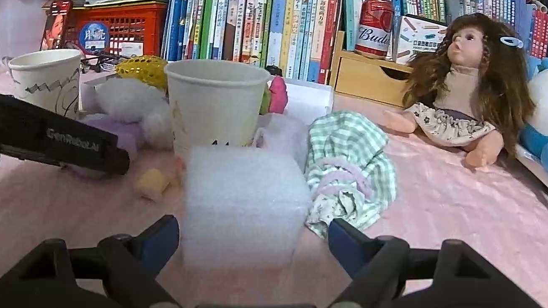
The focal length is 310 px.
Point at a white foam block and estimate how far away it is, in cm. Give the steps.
Location: (247, 197)
Edge pixels: (186, 205), (306, 214)
Size in the image = √((306 - 186)² + (214 - 205)²) = 120 px
Physical size ≈ 5.8 cm
Depth = focal length · physical size / size in the image = 310 · 5.8 / 120 = 15.0 cm
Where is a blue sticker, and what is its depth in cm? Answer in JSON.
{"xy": [93, 38], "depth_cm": 65.7}
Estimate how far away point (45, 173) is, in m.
0.218
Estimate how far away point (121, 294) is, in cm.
6.1
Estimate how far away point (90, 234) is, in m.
0.169
